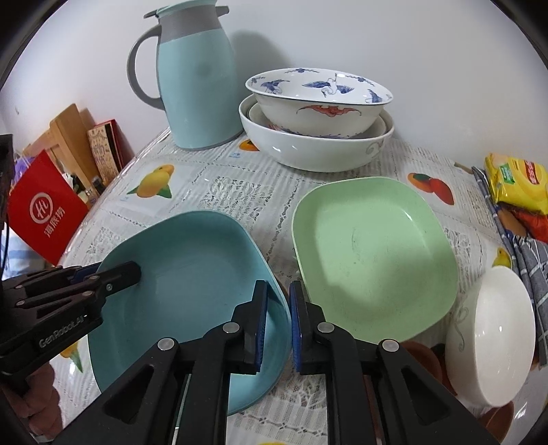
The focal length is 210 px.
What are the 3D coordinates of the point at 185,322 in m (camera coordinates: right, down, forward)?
(-0.068, 0.065, 0.133)

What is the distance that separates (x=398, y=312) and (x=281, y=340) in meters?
0.11

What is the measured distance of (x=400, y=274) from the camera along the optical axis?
166 mm

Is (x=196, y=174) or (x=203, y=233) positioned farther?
(x=196, y=174)

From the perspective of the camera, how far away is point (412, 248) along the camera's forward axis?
0.18m

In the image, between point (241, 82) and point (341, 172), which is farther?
point (241, 82)

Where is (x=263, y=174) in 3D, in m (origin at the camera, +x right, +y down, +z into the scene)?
(-0.018, -0.070, 0.243)

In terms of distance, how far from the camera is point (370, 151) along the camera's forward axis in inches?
7.29

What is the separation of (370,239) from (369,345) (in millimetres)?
134

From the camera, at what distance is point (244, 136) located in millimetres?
302

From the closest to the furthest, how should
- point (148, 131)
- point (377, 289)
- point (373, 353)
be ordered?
point (373, 353)
point (377, 289)
point (148, 131)

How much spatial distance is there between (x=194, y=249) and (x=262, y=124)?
6.49 inches

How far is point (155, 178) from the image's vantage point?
251mm

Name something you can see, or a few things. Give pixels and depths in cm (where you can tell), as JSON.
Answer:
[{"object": "jug", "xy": [199, 103], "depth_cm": 23.2}, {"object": "white bowl", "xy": [493, 335]}, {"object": "green plate", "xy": [370, 253], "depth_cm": 17.8}, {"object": "nested bowls", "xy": [319, 151], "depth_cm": 18.1}]

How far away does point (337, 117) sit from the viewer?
0.566 ft

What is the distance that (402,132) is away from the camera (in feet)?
0.98

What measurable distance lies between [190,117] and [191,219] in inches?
7.43

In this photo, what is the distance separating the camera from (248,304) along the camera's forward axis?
0.09m
